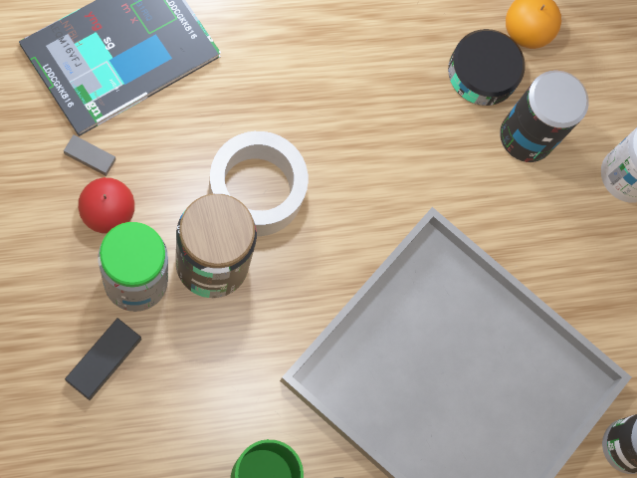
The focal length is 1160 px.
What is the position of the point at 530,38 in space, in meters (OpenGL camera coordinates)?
(0.246, 0.232, -1.344)

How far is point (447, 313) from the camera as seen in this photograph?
50.61 inches

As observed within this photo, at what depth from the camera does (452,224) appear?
128.8 centimetres

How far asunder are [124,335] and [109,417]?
8.8 cm

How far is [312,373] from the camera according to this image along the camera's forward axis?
1249 mm

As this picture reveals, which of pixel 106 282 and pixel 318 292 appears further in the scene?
pixel 318 292

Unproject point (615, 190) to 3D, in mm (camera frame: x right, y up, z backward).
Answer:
(342, 56, -1338)

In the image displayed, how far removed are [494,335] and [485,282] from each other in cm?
6.0

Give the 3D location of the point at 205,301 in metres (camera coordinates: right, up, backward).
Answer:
(-0.123, -0.068, -1.258)

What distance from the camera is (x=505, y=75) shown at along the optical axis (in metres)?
1.34

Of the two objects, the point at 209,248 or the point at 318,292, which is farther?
the point at 318,292

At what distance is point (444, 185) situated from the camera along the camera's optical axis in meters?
1.33

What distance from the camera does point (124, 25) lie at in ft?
4.32

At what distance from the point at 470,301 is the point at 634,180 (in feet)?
0.74

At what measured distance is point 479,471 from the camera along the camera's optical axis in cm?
124.4

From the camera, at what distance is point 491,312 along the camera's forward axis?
1.29 metres

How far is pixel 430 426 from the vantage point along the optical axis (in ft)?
4.10

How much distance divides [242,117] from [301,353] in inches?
10.99

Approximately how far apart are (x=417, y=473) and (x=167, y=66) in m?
0.53

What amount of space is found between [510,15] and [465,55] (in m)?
0.07
